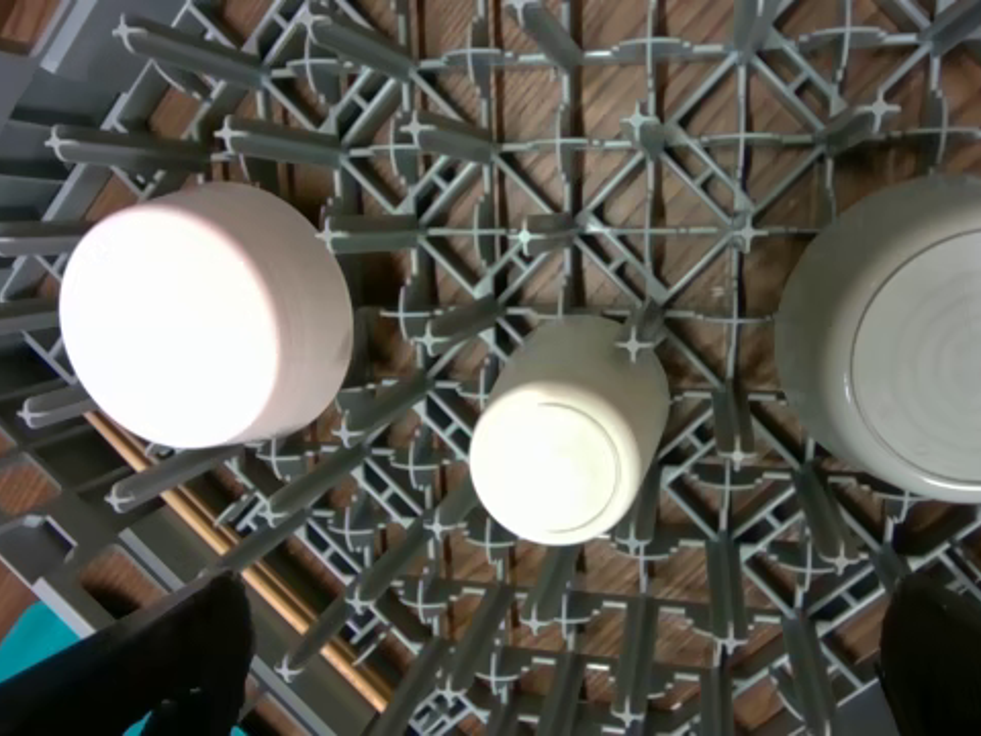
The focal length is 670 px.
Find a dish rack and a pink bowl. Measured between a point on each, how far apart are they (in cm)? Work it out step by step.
Dish rack: at (734, 123), depth ≈ 28.2 cm
Pink bowl: at (203, 317), depth ≈ 25.5 cm
Offset in the image plane ≈ 22.9 cm
Depth offset = 28.2 − 25.5 = 2.7 cm
Distance = √(offset in the image plane² + depth offset²) = √(22.9² + 2.7²) = 23.1 cm
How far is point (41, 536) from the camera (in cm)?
30.7
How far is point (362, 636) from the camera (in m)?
0.369
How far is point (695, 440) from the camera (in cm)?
31.0
